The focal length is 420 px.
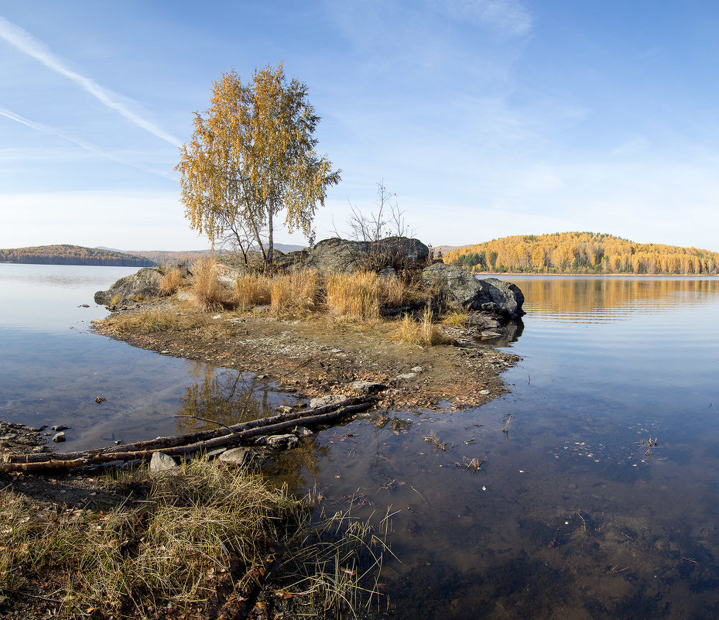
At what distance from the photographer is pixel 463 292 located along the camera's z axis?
13.7 m

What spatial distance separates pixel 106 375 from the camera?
7.31m

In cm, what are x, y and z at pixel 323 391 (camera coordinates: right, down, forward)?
(-53, 121, 625)

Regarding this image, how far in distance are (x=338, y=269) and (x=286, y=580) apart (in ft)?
37.9

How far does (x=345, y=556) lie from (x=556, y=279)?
66.5 m

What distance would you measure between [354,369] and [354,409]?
1691 millimetres

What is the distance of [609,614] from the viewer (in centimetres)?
247

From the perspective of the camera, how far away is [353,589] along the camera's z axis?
2.56 metres

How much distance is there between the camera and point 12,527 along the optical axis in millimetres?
2504

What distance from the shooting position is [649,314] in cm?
1703

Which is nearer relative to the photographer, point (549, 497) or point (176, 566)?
point (176, 566)

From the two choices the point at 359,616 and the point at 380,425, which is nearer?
the point at 359,616

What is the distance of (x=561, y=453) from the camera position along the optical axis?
4461mm

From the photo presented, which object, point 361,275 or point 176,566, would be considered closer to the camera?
point 176,566

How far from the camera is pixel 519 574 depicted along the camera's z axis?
109 inches

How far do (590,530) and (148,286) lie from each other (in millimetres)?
18073

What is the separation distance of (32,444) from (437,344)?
6.87 metres

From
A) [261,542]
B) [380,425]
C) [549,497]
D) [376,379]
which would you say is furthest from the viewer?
[376,379]

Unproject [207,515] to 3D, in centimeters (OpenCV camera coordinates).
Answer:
(-104, 140, 285)

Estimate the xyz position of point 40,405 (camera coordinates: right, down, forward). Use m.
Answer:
(-4.32, 1.30, 5.68)

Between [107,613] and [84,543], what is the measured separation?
1.85 feet

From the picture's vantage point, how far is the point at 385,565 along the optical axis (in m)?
2.82

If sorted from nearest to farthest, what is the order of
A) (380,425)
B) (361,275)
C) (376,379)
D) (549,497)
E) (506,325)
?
(549,497)
(380,425)
(376,379)
(361,275)
(506,325)
